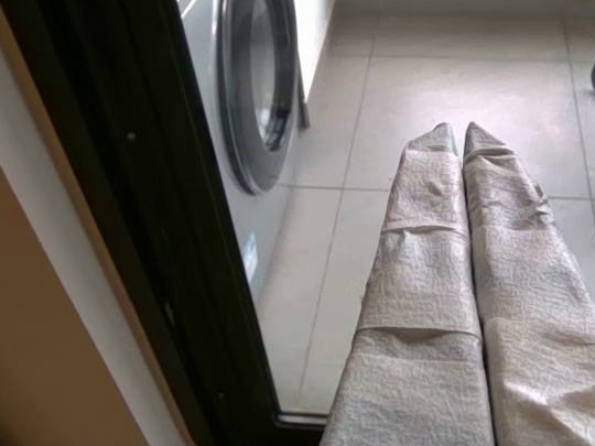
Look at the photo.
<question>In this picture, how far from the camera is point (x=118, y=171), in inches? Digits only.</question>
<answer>33.4</answer>
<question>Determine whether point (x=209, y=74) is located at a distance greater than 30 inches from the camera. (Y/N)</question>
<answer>Y.</answer>
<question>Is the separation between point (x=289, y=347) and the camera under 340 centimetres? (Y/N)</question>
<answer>Y.</answer>
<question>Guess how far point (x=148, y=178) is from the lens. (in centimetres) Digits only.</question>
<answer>87.4</answer>
